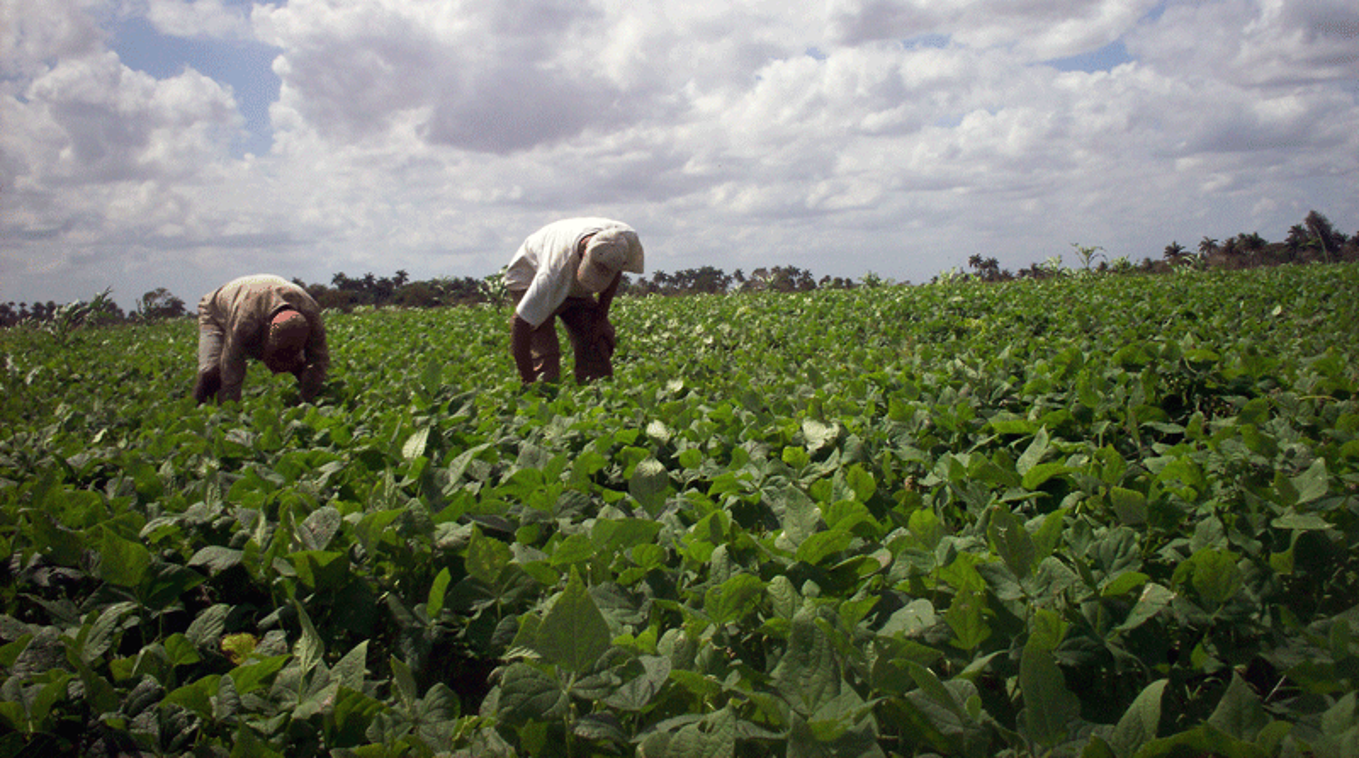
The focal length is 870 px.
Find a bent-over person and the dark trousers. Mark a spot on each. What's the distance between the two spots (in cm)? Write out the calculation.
Bent-over person: at (569, 294), depth ≈ 465.6 cm
Dark trousers: at (581, 340), depth ≈ 488.1 cm
Gap across the image ≈ 24.0 cm
Depth gap = 488.1 - 465.6 = 22.5 cm
Straight-line distance = sqrt(gap across the image^2 + depth gap^2) = sqrt(24.0^2 + 22.5^2) = 32.9 cm
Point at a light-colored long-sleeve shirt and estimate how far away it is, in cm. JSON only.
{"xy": [556, 265], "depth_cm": 441.8}
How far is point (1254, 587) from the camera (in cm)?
158.6
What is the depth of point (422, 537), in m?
1.84
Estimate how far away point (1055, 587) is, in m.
1.57
